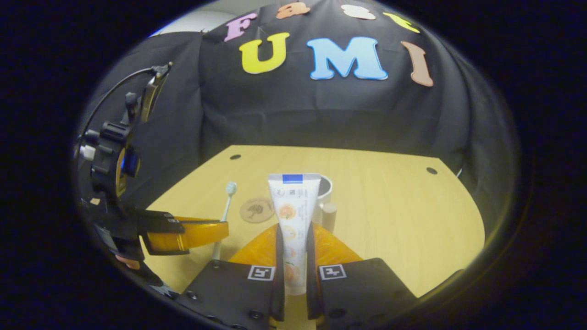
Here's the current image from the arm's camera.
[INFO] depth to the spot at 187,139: 74.4 centimeters
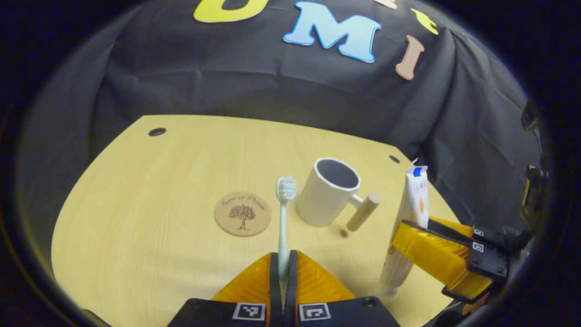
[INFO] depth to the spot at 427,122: 79.9 centimeters
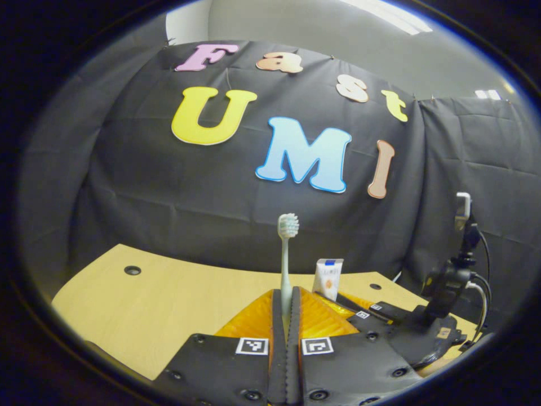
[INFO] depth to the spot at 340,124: 77.8 centimeters
